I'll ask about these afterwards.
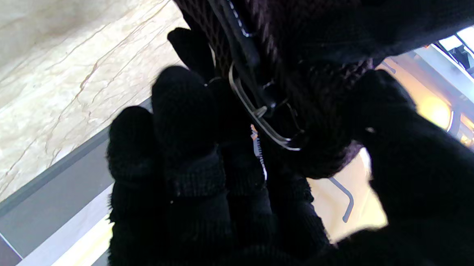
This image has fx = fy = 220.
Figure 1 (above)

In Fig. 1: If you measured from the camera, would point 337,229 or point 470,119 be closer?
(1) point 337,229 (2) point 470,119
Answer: (1)
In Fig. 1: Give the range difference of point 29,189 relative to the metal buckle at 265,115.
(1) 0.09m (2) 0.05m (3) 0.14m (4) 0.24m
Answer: (4)
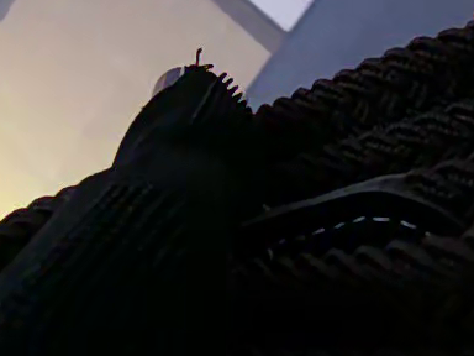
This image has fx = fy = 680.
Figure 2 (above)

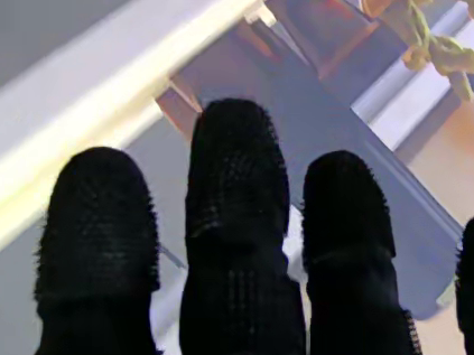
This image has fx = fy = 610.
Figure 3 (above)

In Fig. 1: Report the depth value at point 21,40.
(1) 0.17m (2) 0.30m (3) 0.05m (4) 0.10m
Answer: (1)
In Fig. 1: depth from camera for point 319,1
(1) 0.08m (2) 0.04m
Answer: (1)
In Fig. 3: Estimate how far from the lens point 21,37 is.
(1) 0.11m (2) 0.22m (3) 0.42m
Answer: (3)
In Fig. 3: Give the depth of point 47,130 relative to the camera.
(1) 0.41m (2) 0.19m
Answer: (1)
